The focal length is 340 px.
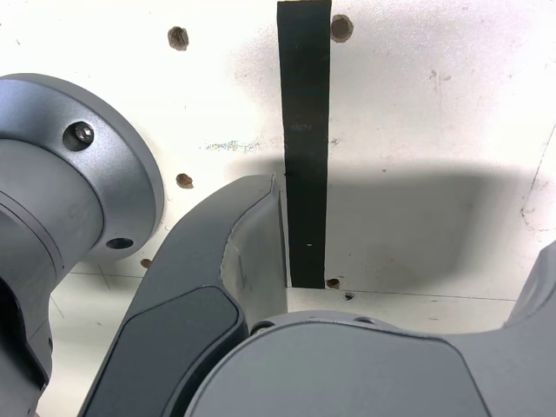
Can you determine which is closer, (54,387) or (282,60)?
(282,60)

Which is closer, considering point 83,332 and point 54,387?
point 83,332

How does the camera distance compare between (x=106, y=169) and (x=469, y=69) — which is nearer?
(x=469, y=69)

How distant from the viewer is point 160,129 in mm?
161

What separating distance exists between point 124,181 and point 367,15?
12.9 cm

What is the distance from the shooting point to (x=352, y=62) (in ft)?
0.44

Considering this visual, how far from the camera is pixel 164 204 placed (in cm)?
18.6

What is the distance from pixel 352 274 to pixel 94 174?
5.78 inches

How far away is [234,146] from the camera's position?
161 mm

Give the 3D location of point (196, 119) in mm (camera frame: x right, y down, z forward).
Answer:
(-36, -41, 156)

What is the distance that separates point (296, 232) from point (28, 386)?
0.434 ft

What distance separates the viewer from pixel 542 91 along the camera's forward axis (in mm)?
131

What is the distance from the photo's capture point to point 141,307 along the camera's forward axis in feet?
0.24

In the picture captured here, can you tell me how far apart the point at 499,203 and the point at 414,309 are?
0.08 m

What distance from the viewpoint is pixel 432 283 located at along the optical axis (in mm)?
194

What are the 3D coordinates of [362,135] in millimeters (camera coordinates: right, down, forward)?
(39, -33, 150)

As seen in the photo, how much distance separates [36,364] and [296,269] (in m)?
0.13

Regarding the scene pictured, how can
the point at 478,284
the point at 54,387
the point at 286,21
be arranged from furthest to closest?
1. the point at 54,387
2. the point at 478,284
3. the point at 286,21

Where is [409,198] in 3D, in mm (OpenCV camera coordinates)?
(65, -5, 165)

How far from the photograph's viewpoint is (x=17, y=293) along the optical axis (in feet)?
0.39

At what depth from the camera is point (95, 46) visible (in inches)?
5.63

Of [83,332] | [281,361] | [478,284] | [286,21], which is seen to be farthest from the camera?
[83,332]

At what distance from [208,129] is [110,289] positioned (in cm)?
14.6
